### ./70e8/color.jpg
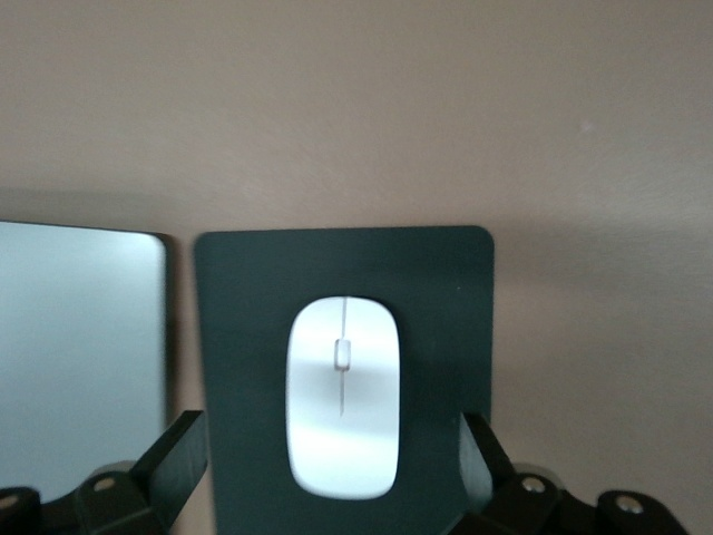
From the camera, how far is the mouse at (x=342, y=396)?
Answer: About 226 millimeters.
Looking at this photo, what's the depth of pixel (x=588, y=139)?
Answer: Maybe 213 millimeters.
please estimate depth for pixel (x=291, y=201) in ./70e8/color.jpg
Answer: Looks like 230 millimeters.
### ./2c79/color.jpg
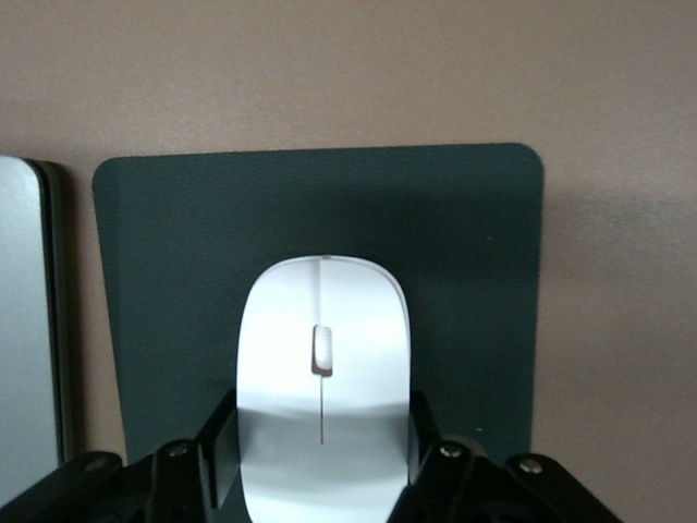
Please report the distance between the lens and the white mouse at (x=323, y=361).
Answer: The camera is 136 millimeters from the white mouse at (x=323, y=361).
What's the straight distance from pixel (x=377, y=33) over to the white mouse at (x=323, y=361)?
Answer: They're about 111 millimeters apart.
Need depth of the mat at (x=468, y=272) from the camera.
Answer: Approximately 153 millimeters.
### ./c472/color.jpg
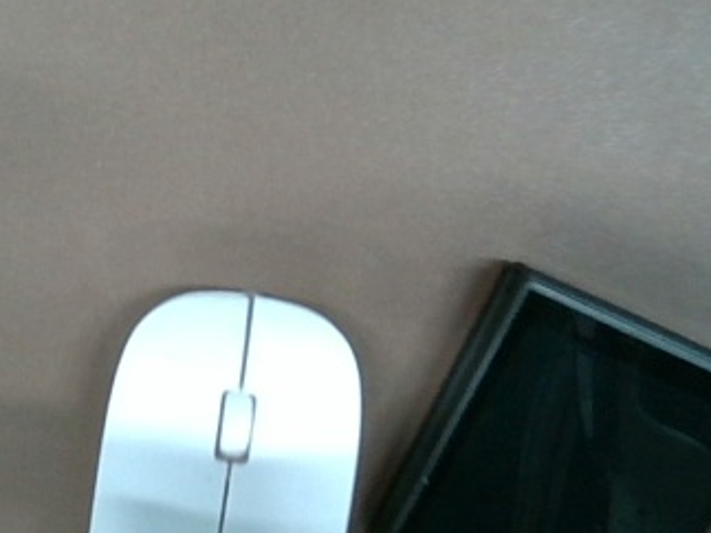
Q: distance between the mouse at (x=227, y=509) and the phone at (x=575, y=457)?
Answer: Roughly 79 millimeters in a straight line.
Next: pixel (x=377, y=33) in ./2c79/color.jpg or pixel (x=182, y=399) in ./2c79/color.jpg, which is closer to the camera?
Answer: Pixel (x=377, y=33) in ./2c79/color.jpg.
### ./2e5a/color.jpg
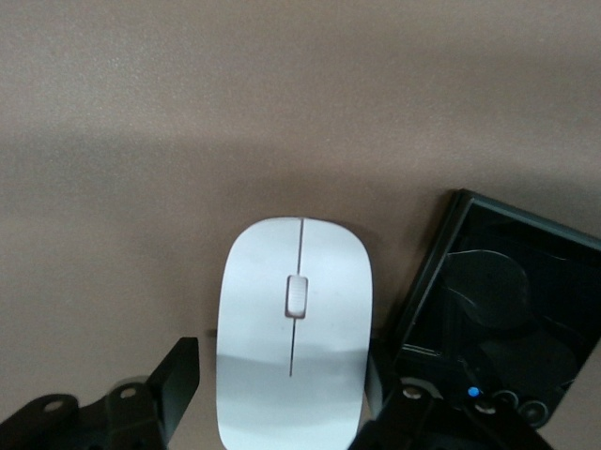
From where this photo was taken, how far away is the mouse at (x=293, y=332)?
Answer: I'd estimate 129 millimeters.
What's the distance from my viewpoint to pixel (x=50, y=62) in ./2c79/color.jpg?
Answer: About 149 millimeters.
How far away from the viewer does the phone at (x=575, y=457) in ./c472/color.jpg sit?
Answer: It's about 197 millimeters away.
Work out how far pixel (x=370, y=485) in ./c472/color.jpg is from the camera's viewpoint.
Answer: Its depth is about 210 millimeters.
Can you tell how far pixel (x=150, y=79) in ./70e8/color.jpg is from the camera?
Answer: The camera is 227 millimeters from pixel (x=150, y=79) in ./70e8/color.jpg.
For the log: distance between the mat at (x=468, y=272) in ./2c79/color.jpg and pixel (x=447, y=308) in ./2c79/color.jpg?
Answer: Around 15 millimeters, point to point.
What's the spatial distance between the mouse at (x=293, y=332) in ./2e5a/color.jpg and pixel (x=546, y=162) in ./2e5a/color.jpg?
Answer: roughly 115 millimeters
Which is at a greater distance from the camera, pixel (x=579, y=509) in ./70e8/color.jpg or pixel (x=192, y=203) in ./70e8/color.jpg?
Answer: Farther: pixel (x=192, y=203) in ./70e8/color.jpg
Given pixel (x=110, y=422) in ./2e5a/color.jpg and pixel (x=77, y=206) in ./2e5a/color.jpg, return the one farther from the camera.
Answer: That's pixel (x=77, y=206) in ./2e5a/color.jpg.
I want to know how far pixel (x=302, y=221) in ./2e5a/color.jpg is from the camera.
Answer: That's 134 millimeters.
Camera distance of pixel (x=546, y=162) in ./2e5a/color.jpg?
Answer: I'd estimate 137 millimeters.
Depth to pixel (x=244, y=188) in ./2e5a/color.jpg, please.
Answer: That's 143 millimeters.
